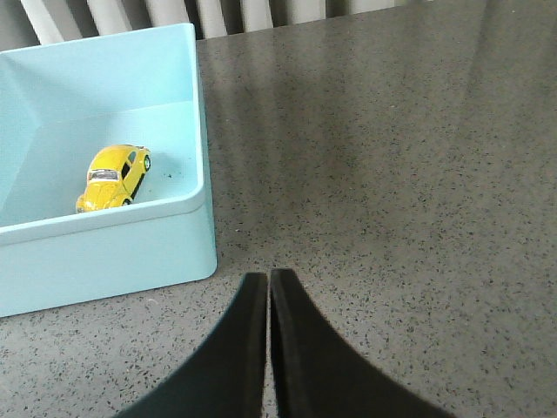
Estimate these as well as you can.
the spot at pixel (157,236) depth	30.5 centimeters
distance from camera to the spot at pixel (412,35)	65.8 centimeters
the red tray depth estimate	not in the image
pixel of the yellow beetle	(114,178)
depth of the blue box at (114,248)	30.7 centimeters
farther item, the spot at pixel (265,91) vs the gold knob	no gold knob in view
